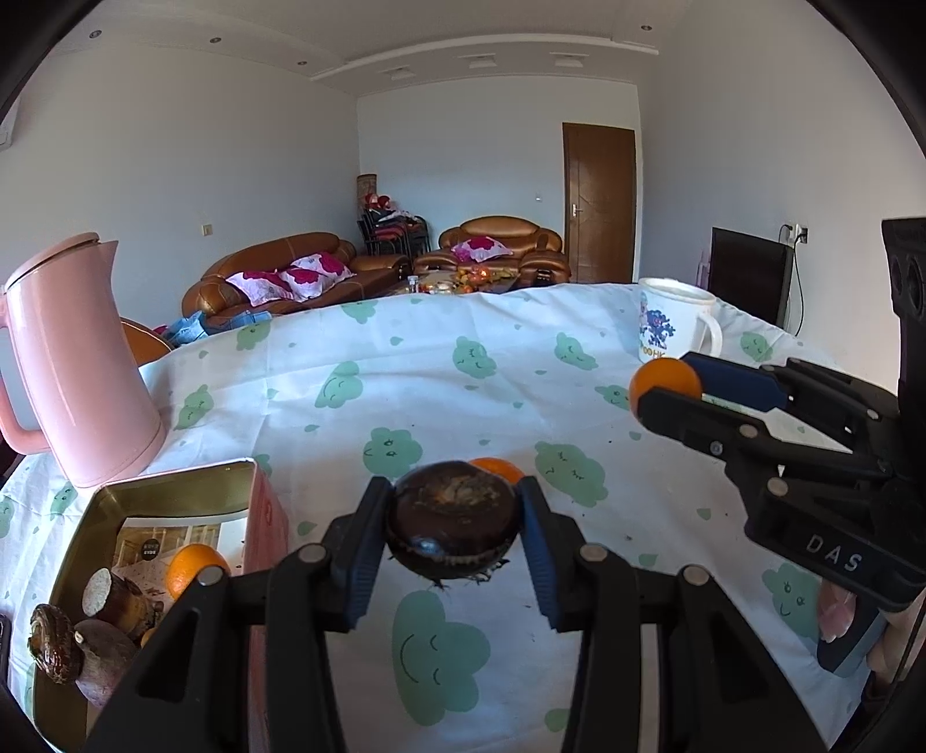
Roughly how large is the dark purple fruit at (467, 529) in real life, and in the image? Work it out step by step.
Physical span ~ 3.6 cm
Edge pixels: (394, 497), (509, 547)
Span in the image = sqrt((509 - 394)**2 + (547 - 497)**2) = 125 px
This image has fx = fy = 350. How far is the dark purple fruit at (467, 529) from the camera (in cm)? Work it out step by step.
Depth = focal length * physical span / span in the image = 350 * 3.6 / 125 = 10.1 cm
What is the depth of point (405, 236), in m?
3.615
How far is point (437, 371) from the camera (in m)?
0.366
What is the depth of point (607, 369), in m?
0.365
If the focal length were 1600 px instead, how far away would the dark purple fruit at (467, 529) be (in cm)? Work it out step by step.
Depth = focal length * physical span / span in the image = 1600 * 3.6 / 125 = 46.1 cm
